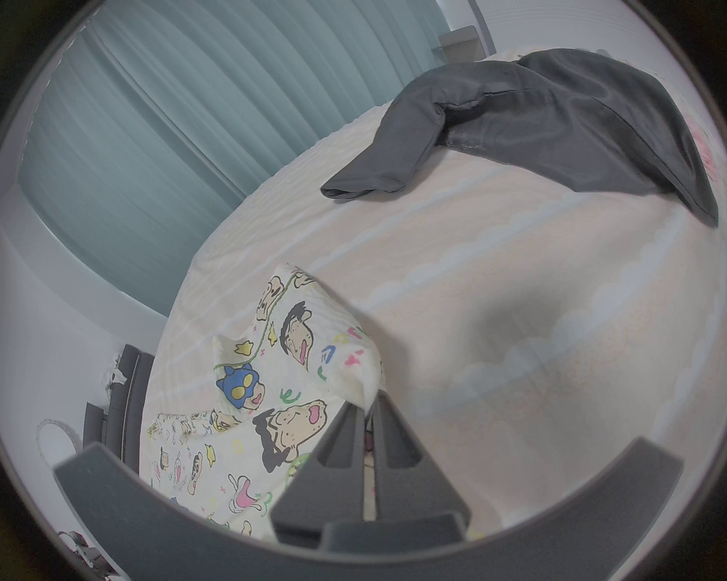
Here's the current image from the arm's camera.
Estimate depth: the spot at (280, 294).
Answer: 0.175m.
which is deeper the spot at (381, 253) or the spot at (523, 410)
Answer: The spot at (381, 253).
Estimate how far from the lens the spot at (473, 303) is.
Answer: 0.107m.
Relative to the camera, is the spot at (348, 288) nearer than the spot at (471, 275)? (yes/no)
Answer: No.
